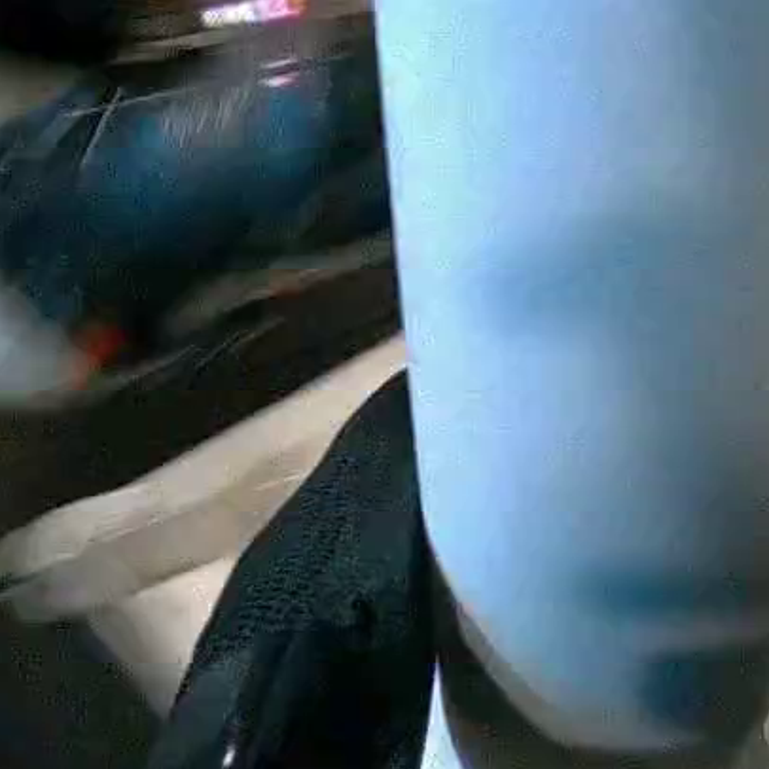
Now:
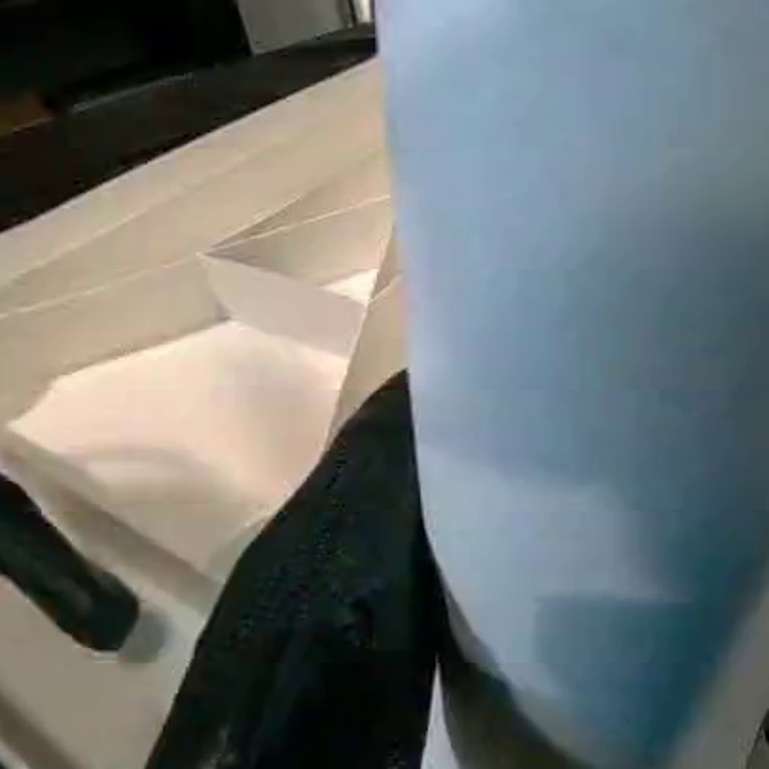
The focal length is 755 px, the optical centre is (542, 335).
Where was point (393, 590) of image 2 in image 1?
on the gripper
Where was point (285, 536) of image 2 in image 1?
on the gripper
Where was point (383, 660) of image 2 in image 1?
on the gripper
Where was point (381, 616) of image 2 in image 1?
on the gripper
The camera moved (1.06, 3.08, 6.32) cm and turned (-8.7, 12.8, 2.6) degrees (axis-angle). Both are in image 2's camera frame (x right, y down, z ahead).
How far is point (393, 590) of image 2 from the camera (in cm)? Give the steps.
Match in image 1: it moves with the camera, so can't triangulate
Estimated depth ≈ 6.7 cm
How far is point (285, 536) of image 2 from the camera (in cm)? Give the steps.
Match in image 1: it moves with the camera, so can't triangulate
Estimated depth ≈ 6.7 cm
